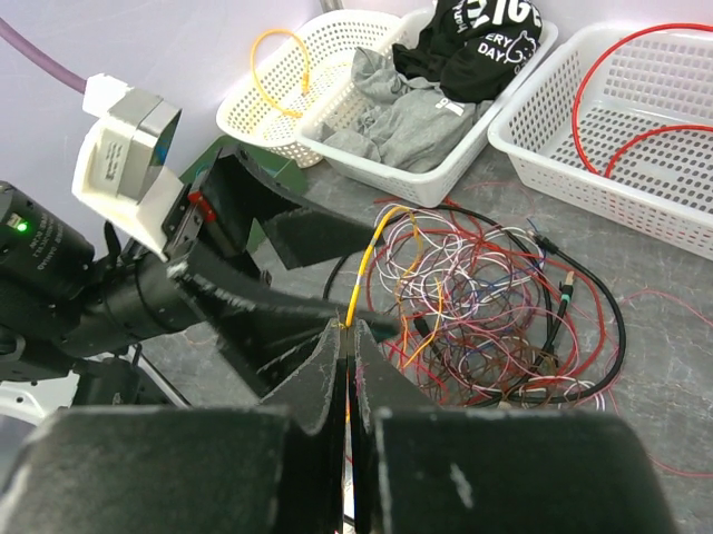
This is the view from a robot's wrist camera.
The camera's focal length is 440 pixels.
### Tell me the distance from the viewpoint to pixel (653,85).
I'd estimate 58.5 cm.

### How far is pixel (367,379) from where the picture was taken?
It's 9.1 cm away.

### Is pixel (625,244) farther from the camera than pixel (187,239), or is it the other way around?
Pixel (625,244) is the farther one.

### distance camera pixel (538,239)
54.2 cm from the camera.

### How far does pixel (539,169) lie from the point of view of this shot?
Looks like 53.1 cm.

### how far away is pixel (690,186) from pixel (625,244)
Best guess: 10.9 cm.

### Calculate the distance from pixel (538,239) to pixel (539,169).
Close to 8.6 cm.

